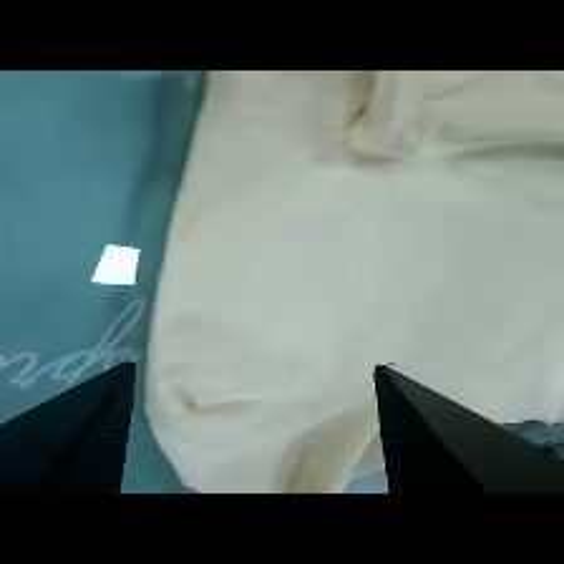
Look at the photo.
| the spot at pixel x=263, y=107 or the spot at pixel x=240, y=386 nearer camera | spot at pixel x=263, y=107 |
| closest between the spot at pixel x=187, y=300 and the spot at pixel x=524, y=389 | spot at pixel x=187, y=300 |
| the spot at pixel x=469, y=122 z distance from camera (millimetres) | 269 |
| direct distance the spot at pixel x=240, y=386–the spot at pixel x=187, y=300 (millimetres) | 73 |
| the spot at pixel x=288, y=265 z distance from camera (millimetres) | 265 |
